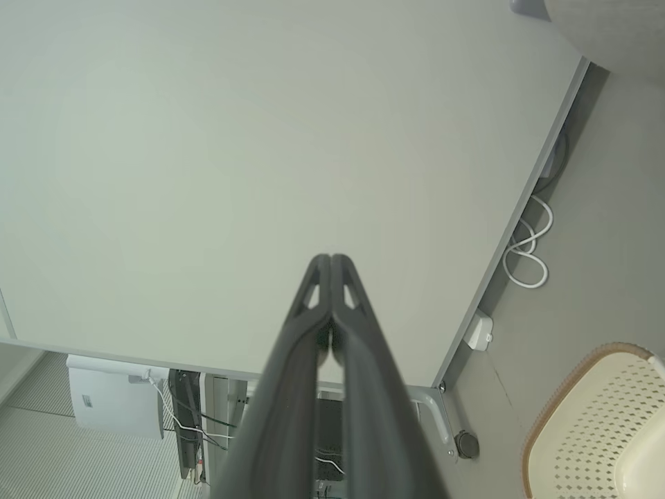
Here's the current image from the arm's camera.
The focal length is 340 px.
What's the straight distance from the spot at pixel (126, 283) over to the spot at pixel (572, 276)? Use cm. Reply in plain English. About 96.7 cm apart.
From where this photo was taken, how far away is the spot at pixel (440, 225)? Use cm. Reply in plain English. The camera is 73.8 cm from the spot at pixel (440, 225).
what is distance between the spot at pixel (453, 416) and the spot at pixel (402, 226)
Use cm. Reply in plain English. Roughly 64.1 cm in a straight line.
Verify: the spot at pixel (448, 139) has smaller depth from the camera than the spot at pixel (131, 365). Yes
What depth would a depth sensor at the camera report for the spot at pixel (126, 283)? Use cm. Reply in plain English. 80.2 cm from the camera.
